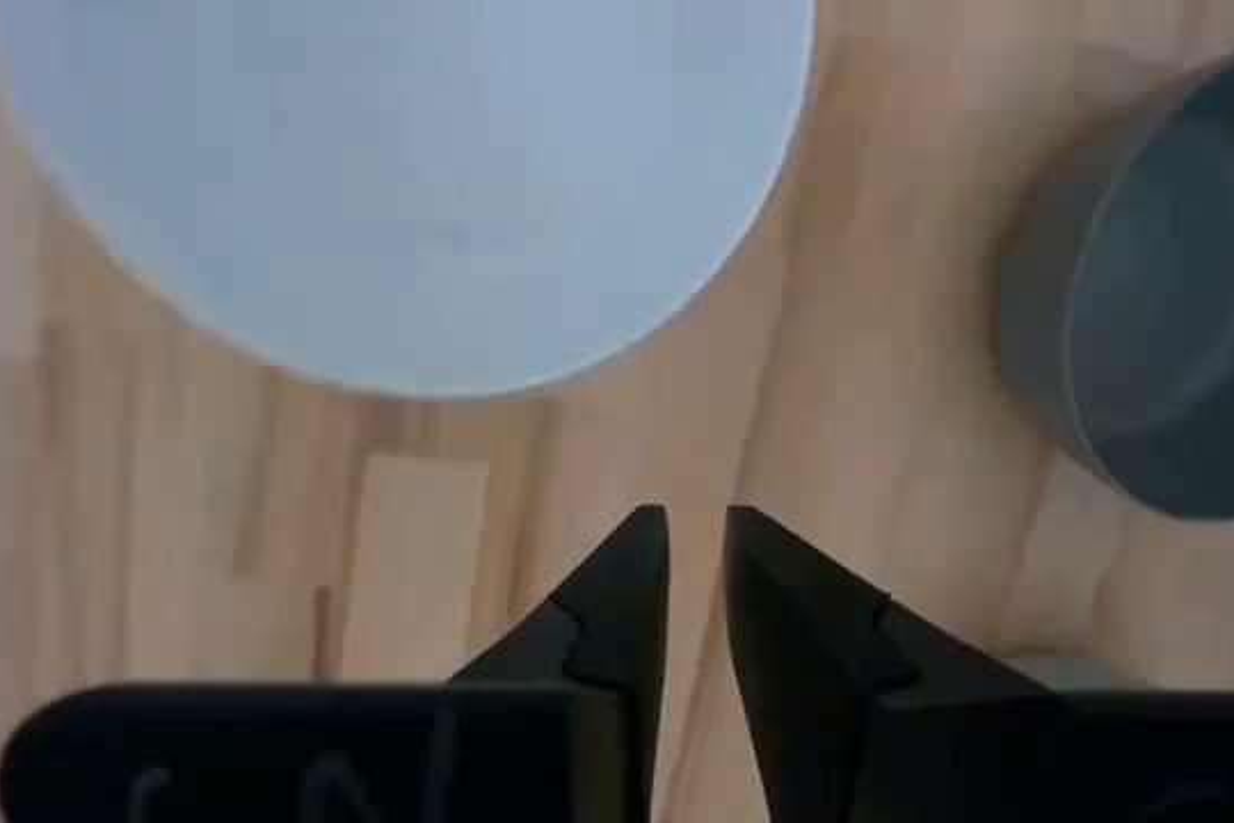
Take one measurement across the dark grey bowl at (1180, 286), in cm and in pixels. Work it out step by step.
Physical size ≈ 14.4 cm
Edges: (1180, 81), (1180, 515)
Apparent size = 515 − 81 = 434 px
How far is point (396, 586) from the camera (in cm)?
26.3
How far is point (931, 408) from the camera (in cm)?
29.0
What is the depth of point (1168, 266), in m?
0.294
